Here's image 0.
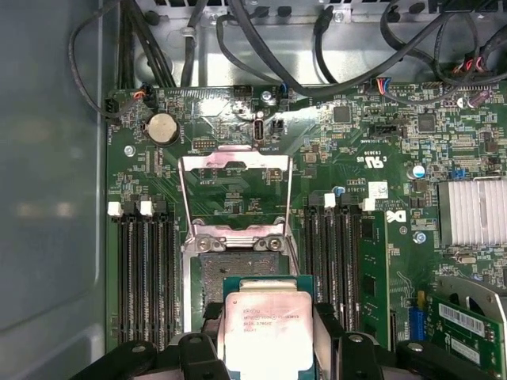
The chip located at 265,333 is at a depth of 152 mm.
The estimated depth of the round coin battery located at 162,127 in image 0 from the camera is 210 mm.
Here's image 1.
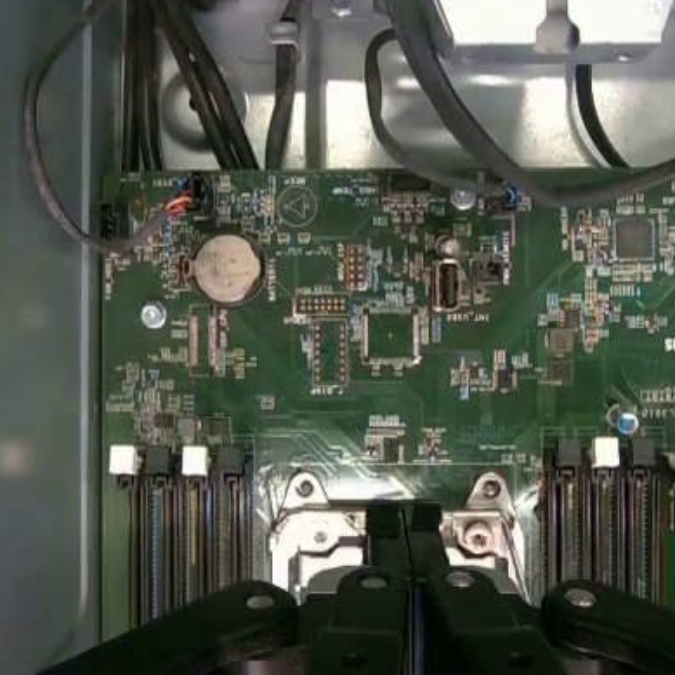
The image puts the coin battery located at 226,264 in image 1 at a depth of 204 mm.
